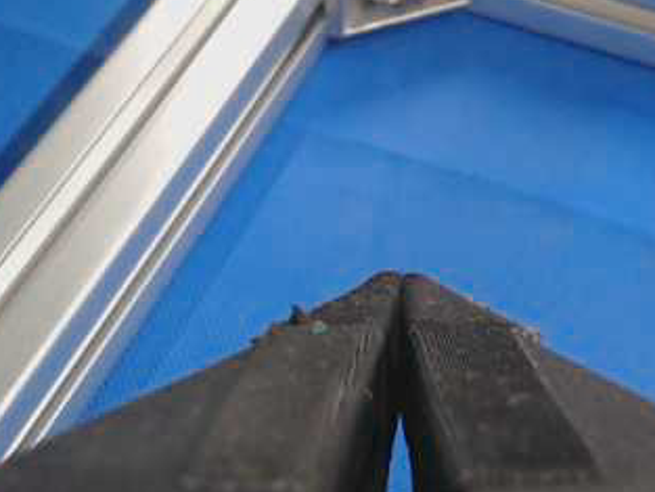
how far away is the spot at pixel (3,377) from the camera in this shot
0.235 m
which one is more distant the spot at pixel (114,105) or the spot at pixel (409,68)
The spot at pixel (409,68)
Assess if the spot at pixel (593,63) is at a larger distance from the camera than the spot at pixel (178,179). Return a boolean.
True
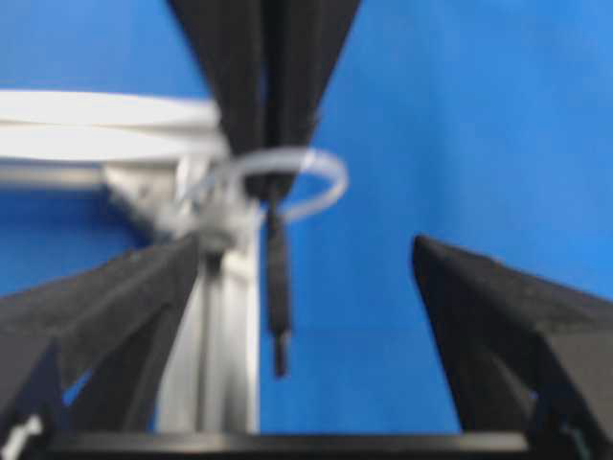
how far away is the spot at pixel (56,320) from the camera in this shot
0.086 m
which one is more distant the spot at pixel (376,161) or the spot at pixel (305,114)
The spot at pixel (376,161)
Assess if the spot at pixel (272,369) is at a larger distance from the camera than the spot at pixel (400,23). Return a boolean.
False
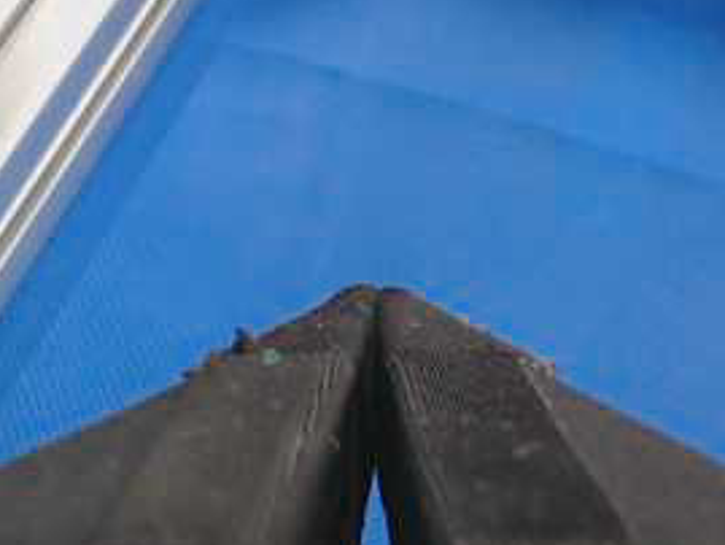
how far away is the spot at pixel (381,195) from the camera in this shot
0.295 m
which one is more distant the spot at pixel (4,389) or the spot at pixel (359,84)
The spot at pixel (359,84)
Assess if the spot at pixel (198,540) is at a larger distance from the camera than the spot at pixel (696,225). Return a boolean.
False
